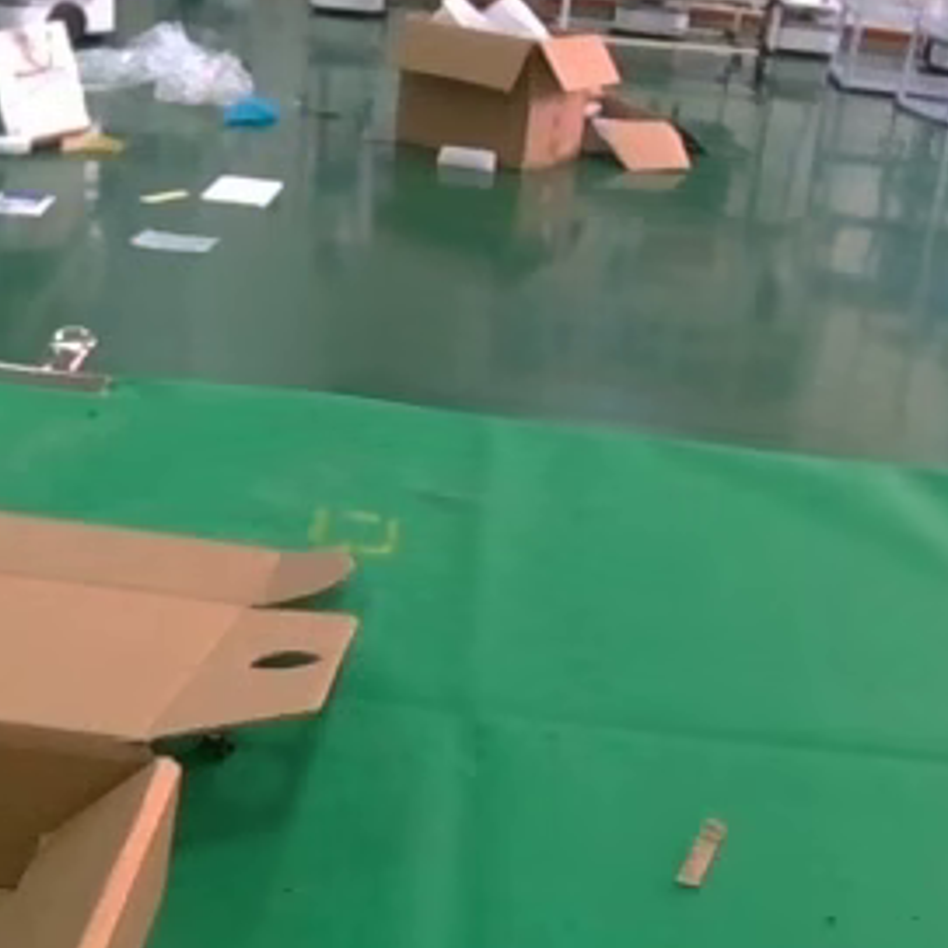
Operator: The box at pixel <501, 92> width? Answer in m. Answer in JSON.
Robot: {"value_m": 0.35}
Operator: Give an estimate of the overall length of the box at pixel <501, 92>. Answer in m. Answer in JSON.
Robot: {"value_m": 0.58}
